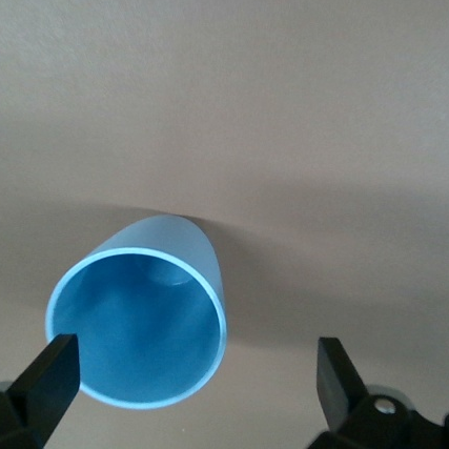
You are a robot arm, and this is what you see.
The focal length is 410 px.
1. distance from camera to the light-blue cup? [cm] Use a full sentence.
The estimated depth of the light-blue cup from the camera is 25.8 cm.
2. Gripper needs to go left or right to reach the light-blue cup? Use a full sentence.
With respect to the fingers, the light-blue cup is located on the left.
